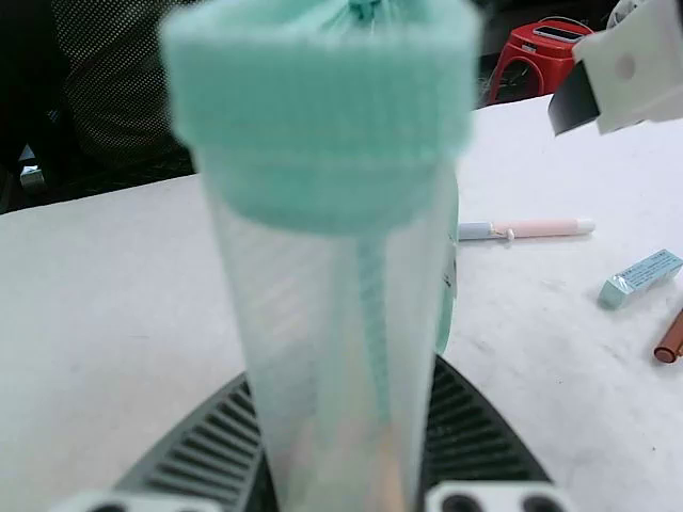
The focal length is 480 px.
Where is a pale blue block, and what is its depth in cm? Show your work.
Position in the image: (640, 276)
Endpoints: (631, 266), (646, 291)
Size in the image = √((646 - 631)² + (291 - 266)²) = 29 px
Actual size ≈ 1.6 cm
Depth = focal length · actual size / size in the image = 480 · 1.6 / 29 = 26.5 cm
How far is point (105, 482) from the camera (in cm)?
23.8
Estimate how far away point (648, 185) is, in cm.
34.0
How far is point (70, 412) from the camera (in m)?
0.270
